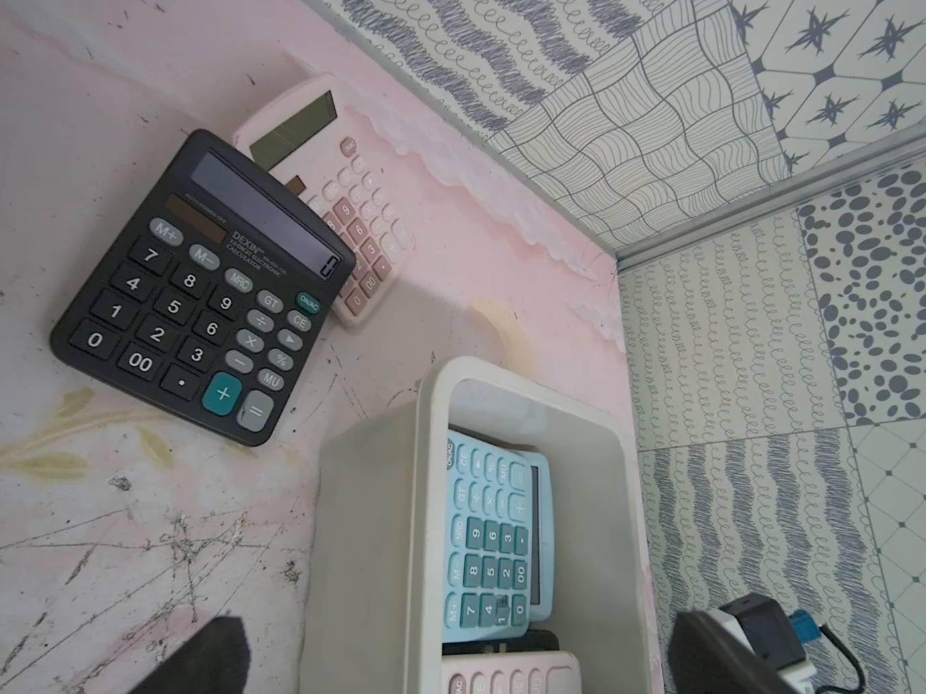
(1) From the wrist cam's point of view, where is the black calculator seen at [193, 318] relative to the gripper's aim, horizontally and vertically? Reply in plain English.
Solution: 15 cm left and 0 cm up should do it.
(2) Which way and how far, horizontally and vertically, to line the fingers up with the beige-pink calculator seen at [300, 137]? Reply in plain English.
Solution: 11 cm left and 9 cm up to line up with the beige-pink calculator seen at [300, 137].
(3) How far does the blue calculator seen at [496, 480] sit from the gripper fingertips? Reply in plain English.
Solution: 23 cm from the fingertips.
(4) In the direction the gripper is pointing, how far off is the beige-pink calculator seen at [300, 137]? Reply in plain English.
Solution: Around 30 cm to go.
